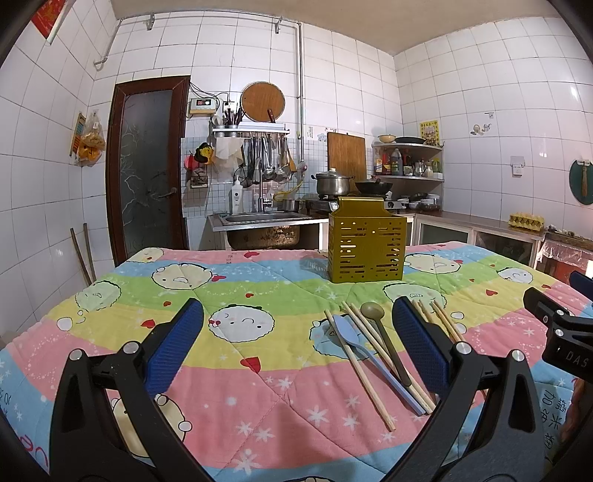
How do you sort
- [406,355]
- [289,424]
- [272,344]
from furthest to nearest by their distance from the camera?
[272,344] → [406,355] → [289,424]

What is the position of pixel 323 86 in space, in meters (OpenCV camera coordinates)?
(0.248, -1.379, 1.776)

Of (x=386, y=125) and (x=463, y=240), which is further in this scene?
(x=386, y=125)

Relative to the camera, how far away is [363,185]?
1.73 metres

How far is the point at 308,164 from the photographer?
1859mm

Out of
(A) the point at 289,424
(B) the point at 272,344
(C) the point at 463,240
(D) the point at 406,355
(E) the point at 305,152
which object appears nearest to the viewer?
(A) the point at 289,424

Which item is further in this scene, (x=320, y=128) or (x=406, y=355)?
(x=320, y=128)

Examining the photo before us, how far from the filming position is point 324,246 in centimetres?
138.7

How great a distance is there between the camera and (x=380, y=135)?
1.98m

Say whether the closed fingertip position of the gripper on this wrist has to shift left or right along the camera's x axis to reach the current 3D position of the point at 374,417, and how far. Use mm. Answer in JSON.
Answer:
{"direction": "right", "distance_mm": 65}

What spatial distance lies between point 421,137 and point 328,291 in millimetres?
2408

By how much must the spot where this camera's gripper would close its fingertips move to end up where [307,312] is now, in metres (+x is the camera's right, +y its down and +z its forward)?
(0.016, 0.078, 0.195)

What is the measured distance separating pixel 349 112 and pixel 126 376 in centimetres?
232.1

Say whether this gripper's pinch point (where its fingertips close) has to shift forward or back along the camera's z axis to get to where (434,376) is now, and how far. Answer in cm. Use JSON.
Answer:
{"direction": "back", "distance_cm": 7.2}

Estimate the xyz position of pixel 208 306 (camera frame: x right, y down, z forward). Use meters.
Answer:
(-0.138, 0.111, 0.331)

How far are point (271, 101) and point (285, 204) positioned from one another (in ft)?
2.82

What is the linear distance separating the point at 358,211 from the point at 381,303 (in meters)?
0.22

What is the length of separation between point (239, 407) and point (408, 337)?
0.16m

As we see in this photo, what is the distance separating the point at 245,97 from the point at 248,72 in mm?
267

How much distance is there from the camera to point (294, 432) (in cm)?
13.0

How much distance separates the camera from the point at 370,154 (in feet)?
6.91

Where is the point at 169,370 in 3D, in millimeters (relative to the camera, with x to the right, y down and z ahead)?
(-48, 51, 66)

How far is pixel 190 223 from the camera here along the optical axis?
5.132ft

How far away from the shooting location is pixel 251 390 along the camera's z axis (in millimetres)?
176

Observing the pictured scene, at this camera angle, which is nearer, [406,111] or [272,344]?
[272,344]

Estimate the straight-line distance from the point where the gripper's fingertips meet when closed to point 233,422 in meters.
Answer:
0.13

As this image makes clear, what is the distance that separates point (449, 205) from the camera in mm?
1886
